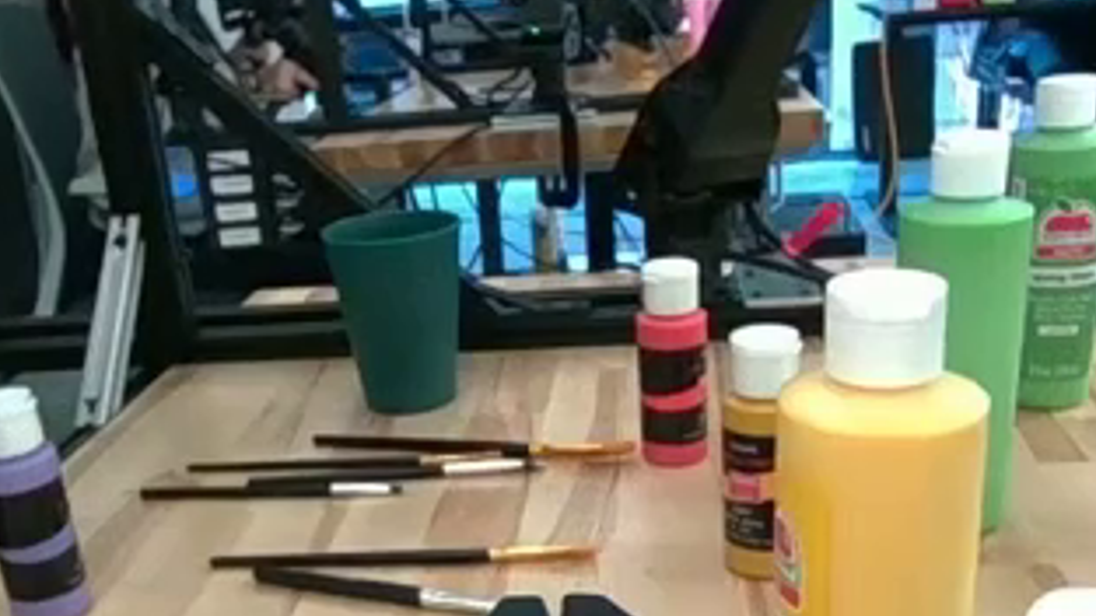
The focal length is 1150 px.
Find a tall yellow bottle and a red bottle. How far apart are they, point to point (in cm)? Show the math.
Tall yellow bottle: pixel (880, 421), depth ≈ 25.9 cm
Red bottle: pixel (670, 323), depth ≈ 54.6 cm
Gap in the image plane ≈ 5.8 cm
Depth gap = 54.6 - 25.9 = 28.7 cm
Distance = √(gap in the image plane² + depth gap²) = √(5.8² + 28.7²) = 29.3 cm
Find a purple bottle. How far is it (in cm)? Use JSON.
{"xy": [19, 463], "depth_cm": 45.7}
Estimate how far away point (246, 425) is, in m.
0.69
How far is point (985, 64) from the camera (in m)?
3.73
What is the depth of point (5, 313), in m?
0.90
